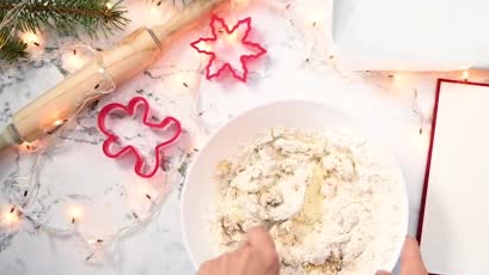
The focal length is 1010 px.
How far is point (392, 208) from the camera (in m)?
1.024
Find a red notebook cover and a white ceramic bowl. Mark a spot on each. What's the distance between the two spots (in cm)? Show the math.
Red notebook cover: pixel (428, 175), depth ≈ 107.7 cm
White ceramic bowl: pixel (231, 146), depth ≈ 102.9 cm
Offset across the image ≈ 20.7 cm
Depth offset = 107.7 - 102.9 = 4.8 cm
Distance = √(offset across the image² + depth offset²) = √(20.7² + 4.8²) = 21.2 cm
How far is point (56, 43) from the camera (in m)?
1.087
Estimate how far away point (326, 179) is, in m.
1.033
